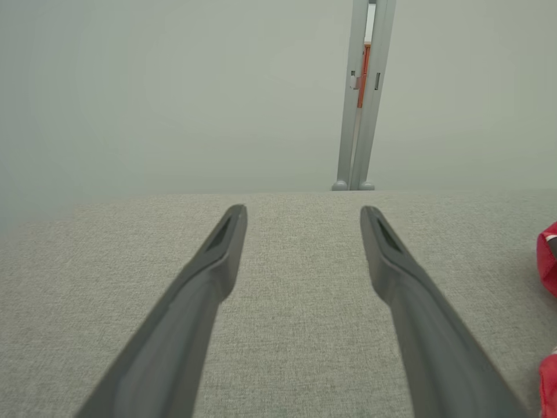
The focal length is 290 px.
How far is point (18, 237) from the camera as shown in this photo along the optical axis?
1.106ft

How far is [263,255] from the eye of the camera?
0.281 metres

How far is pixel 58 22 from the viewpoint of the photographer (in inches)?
20.91

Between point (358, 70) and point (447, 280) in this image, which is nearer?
point (447, 280)

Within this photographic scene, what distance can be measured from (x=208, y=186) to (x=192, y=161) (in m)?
0.074

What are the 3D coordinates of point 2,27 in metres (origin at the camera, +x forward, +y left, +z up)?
(0.530, 0.537, 0.352)

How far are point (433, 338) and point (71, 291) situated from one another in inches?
11.41

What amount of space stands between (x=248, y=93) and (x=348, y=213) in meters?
0.394

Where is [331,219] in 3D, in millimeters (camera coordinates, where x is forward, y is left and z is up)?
(338, -63, -12)

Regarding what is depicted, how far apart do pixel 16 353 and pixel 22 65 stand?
63.5 centimetres

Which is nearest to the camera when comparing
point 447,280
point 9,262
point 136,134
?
point 447,280

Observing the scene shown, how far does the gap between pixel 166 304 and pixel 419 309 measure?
2.37 inches

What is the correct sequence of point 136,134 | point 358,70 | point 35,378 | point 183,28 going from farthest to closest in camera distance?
point 136,134, point 358,70, point 183,28, point 35,378

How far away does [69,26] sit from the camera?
0.535 meters

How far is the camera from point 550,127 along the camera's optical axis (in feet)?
2.086

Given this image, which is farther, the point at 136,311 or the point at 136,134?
the point at 136,134

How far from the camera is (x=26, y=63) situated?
0.567 metres

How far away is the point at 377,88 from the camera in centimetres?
59.5

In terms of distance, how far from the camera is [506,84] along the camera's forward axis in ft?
1.918

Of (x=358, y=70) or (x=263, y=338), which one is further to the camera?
(x=358, y=70)

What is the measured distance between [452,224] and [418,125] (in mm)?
397

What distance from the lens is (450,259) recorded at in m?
0.270

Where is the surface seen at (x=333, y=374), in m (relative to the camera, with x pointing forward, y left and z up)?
(0.184, -0.036, -0.108)
